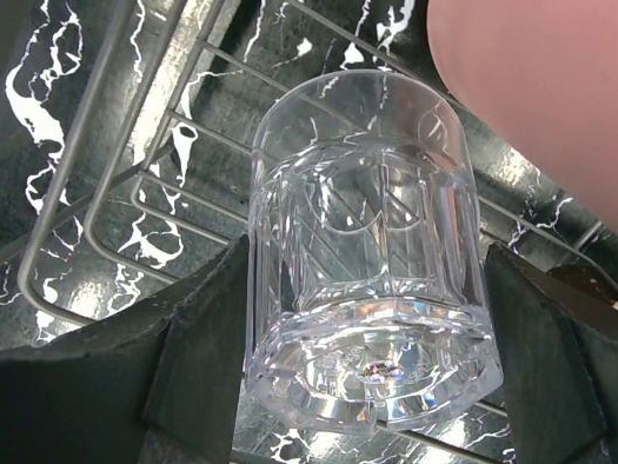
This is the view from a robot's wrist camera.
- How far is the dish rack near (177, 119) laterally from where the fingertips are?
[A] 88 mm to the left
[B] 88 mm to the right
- [A]
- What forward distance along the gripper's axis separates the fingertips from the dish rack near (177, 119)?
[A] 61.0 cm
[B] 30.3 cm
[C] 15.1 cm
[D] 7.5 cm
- [D]
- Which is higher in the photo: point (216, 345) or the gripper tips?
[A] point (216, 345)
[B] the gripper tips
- [B]
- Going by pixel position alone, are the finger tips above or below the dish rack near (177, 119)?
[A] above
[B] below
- [B]
